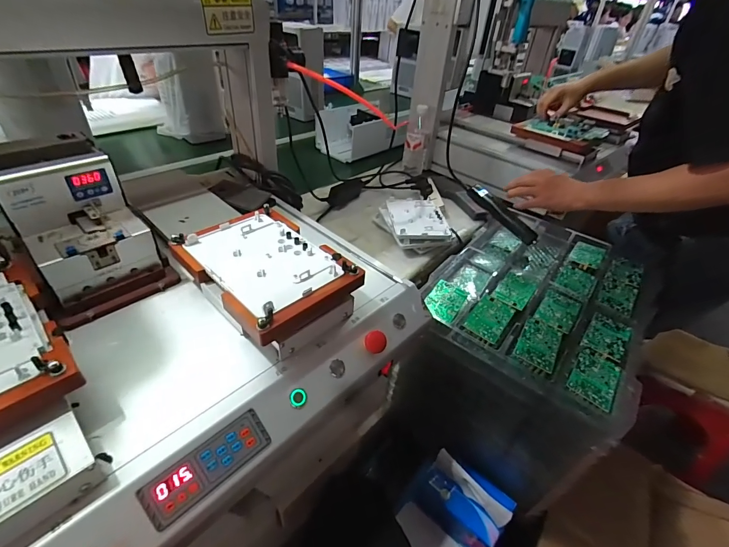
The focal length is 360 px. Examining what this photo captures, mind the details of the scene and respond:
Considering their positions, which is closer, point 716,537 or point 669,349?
point 716,537

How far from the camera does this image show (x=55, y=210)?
0.451 metres

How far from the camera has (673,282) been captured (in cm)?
104.2

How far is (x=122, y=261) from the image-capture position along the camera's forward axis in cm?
46.8

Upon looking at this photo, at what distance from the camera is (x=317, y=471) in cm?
66.8

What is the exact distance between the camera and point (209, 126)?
1.297 metres

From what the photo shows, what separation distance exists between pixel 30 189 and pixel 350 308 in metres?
0.405

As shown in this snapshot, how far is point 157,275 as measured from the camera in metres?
0.499

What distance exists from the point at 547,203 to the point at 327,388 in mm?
602

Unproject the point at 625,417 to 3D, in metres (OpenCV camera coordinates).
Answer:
(0.351, 0.193, 0.489)

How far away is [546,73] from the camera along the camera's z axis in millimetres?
1322

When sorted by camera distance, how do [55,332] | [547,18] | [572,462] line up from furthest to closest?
[547,18], [572,462], [55,332]

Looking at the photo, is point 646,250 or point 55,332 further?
point 646,250

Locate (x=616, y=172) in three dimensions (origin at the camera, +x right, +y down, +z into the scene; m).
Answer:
(0.697, -0.280, 1.006)

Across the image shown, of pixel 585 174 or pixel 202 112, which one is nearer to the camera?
pixel 585 174

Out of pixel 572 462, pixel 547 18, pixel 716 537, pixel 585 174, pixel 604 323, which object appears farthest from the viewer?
pixel 547 18

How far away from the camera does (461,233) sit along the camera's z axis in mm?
960

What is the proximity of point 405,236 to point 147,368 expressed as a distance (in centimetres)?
56.9

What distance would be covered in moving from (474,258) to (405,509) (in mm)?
529

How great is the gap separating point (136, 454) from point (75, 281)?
0.760ft

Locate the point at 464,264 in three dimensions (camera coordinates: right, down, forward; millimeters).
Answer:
(217, -19, 791)

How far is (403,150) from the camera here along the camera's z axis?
3.656ft

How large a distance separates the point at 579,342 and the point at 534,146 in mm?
623
